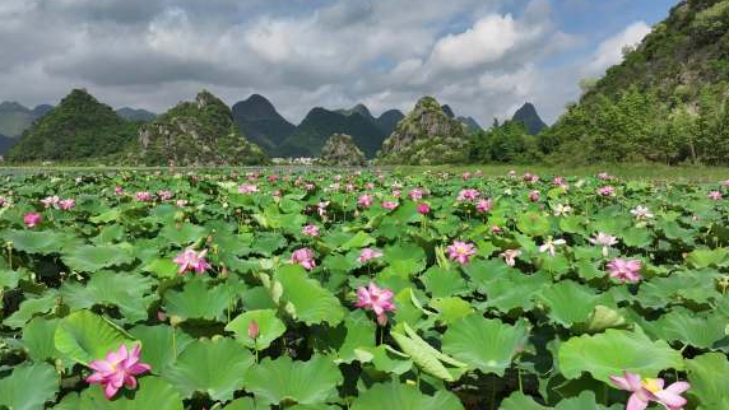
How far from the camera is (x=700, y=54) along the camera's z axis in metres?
62.4

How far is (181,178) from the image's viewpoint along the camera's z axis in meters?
11.2

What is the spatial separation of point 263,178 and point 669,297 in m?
10.6

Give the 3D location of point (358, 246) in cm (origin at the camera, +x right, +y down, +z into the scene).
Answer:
(-4, 30, 357)

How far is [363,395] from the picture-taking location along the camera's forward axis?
49.0 inches

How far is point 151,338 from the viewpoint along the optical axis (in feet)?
5.31

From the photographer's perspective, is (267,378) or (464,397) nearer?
(267,378)

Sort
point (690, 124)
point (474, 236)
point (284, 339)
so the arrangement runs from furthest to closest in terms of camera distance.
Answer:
point (690, 124) > point (474, 236) > point (284, 339)

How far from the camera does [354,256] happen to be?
3207mm

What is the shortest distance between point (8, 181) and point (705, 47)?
7537 centimetres

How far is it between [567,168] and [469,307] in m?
32.5

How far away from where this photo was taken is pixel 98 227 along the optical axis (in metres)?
4.57

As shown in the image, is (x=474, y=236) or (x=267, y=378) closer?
(x=267, y=378)

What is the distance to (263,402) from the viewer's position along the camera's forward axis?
1.35 meters

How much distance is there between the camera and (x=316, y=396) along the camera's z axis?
4.65ft

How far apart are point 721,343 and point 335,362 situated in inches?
57.7

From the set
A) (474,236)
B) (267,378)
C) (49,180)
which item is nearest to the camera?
(267,378)

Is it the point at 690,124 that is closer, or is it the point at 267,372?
the point at 267,372

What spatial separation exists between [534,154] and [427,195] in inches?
1937

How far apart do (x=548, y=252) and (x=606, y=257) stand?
0.47m

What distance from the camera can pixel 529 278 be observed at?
8.31 ft

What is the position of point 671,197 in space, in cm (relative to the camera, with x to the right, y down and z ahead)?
(478, -11, 773)

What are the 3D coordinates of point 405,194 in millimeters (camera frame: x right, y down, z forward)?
(693, -184, 8183)
